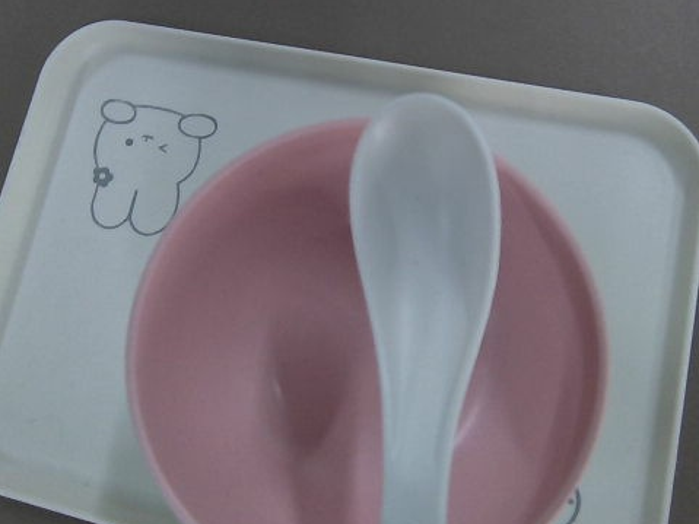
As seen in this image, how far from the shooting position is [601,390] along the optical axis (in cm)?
21.3

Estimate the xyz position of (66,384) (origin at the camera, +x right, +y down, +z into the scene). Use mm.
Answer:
(-125, 54, 301)

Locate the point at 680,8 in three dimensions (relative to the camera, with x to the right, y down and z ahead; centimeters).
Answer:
(15.2, -11.6, 30.2)

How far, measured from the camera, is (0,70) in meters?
0.333

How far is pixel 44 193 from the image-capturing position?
12.49 inches

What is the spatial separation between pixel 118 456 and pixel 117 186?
4.74 inches

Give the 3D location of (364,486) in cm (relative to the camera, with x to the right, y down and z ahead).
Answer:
(0.5, 7.9, 24.2)

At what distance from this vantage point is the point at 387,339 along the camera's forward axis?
18.1 centimetres

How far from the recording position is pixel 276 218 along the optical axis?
0.760ft

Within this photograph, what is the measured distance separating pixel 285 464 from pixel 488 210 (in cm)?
11.5

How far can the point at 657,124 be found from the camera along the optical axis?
0.286 metres

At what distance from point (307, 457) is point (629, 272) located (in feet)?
0.500

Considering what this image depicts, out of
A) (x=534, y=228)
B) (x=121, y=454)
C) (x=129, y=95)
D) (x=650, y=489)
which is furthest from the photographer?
(x=129, y=95)

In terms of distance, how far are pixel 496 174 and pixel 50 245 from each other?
0.692ft

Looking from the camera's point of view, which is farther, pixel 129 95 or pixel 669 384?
pixel 129 95

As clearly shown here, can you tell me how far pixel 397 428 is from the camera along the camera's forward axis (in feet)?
0.562

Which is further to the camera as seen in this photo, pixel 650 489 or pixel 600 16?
pixel 600 16

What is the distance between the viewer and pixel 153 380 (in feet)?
0.692

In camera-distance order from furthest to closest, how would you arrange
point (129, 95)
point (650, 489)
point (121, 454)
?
point (129, 95)
point (121, 454)
point (650, 489)

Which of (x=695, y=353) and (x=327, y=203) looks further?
(x=695, y=353)

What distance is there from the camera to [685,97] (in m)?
0.295

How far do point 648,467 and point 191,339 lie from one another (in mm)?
184

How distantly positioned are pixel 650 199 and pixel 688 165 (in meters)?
0.021
